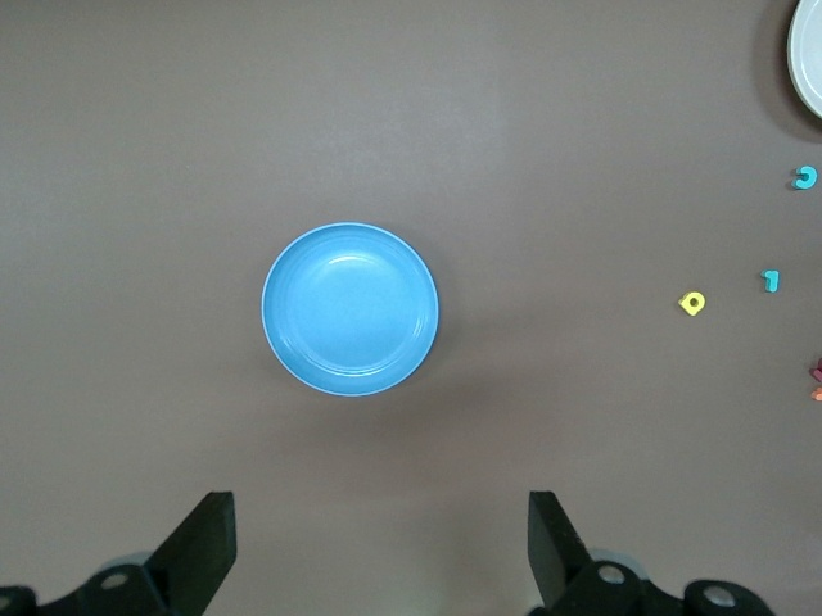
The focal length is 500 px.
In reality, the blue plate is 0.197 metres wide.
